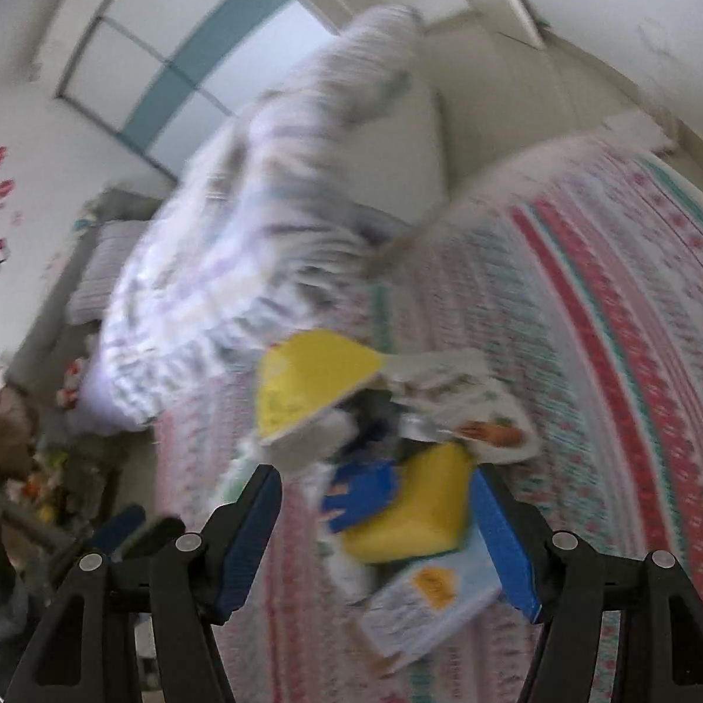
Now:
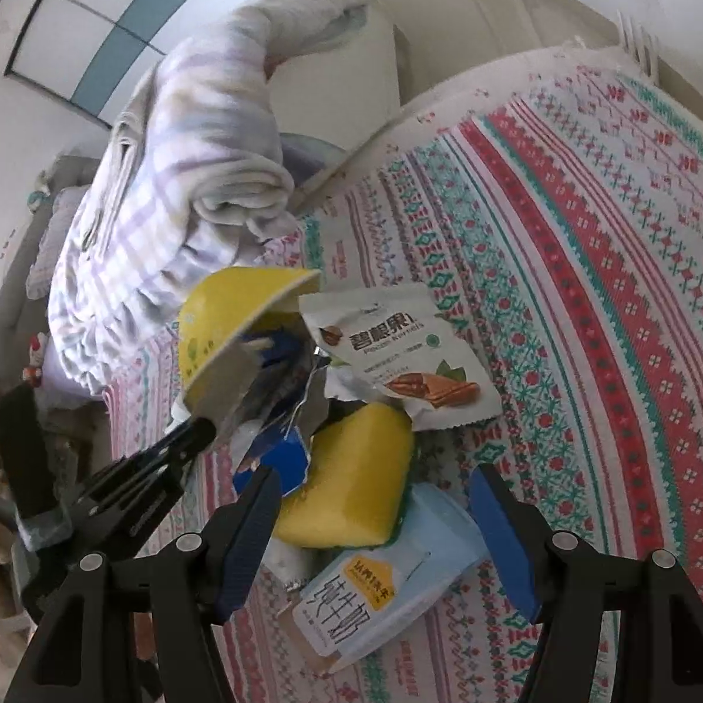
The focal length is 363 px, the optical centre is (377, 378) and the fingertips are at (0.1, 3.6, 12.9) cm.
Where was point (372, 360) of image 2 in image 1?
[442, 409]
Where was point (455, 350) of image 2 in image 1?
[507, 404]
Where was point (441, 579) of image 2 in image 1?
[488, 588]
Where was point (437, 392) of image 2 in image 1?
[493, 435]
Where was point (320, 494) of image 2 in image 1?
[390, 515]
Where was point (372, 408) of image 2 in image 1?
[441, 446]
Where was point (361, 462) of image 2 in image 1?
[428, 488]
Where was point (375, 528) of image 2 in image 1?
[439, 542]
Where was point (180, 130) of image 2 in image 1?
[273, 195]
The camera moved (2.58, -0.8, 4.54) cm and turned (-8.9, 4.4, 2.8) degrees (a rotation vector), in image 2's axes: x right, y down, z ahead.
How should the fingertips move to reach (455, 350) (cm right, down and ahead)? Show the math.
Match in image 1: (507, 404)
Lens distortion: too large to triangulate
Depth ~ 18.3 cm
Right of the camera = (x - centre x) * depth / focal length = (455 - 377) * 18.3 / 363 = 3.9 cm
Down from the camera = (y - centre y) * depth / focal length = (350 - 378) * 18.3 / 363 = -1.4 cm
From the fingertips = (right, down, depth) - fingertips = (3.9, -1.4, 18.3) - (0.1, 3.6, 12.9) = (3.8, -5.0, 5.4) cm
Between the fingers? no
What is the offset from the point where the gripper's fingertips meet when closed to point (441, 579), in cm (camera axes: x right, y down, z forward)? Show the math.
Match in image 1: (488, 588)
Lens distortion: too large to triangulate
Depth ~ 13.4 cm
Right of the camera ~ 2.7 cm
Down from the camera ~ 8.4 cm
From the fingertips = (right, down, depth) - fingertips = (2.7, 8.4, 13.4) - (0.1, 3.6, 12.9) = (2.6, 4.8, 0.5) cm
Between the fingers? no
